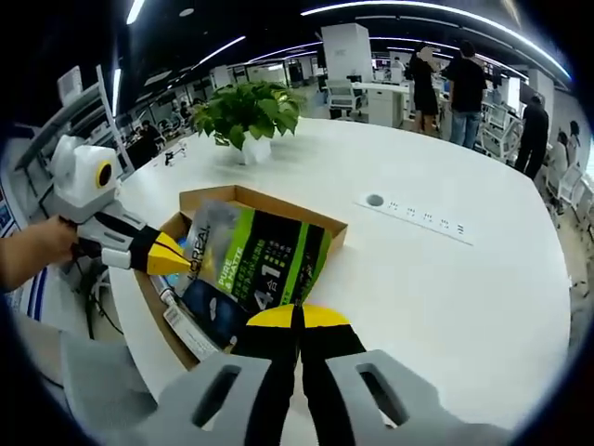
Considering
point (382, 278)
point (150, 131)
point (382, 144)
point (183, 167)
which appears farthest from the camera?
point (150, 131)

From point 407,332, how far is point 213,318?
24.6 cm

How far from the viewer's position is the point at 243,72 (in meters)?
4.79

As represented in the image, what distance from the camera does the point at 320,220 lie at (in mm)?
346

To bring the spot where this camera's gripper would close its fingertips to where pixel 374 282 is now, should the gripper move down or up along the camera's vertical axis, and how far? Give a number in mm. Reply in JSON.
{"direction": "down", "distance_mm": 42}

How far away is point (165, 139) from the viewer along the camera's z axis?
438.3 centimetres

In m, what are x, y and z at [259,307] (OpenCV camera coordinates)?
(-0.028, 0.065, 0.133)

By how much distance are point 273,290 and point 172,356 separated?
277 mm

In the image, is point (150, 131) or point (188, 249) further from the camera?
point (150, 131)

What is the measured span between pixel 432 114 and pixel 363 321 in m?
2.72

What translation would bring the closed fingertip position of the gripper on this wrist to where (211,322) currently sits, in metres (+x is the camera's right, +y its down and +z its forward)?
(-0.089, 0.038, 0.019)

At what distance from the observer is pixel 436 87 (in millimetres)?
1553

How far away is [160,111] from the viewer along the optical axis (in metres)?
4.33

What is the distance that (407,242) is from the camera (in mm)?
321

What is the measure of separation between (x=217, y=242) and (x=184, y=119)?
21.326 ft

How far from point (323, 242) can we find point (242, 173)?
56.9 centimetres

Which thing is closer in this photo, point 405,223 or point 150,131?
point 405,223

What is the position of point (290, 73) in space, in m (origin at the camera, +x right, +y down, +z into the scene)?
(-0.202, -4.436, 4.755)

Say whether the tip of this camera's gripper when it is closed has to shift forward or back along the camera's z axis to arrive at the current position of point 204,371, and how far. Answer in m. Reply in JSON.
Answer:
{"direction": "back", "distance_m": 0.080}

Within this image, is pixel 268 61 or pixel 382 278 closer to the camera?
pixel 382 278

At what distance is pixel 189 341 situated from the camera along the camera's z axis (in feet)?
0.60

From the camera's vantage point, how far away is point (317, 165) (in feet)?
1.90

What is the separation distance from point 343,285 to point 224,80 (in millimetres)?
6919

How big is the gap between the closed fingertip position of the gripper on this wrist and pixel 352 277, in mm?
186

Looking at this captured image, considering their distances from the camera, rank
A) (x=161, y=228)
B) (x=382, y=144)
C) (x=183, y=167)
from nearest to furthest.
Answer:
1. (x=161, y=228)
2. (x=382, y=144)
3. (x=183, y=167)

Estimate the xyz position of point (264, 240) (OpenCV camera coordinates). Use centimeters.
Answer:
(-2.5, 1.5, 14.2)

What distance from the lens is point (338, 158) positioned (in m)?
0.60
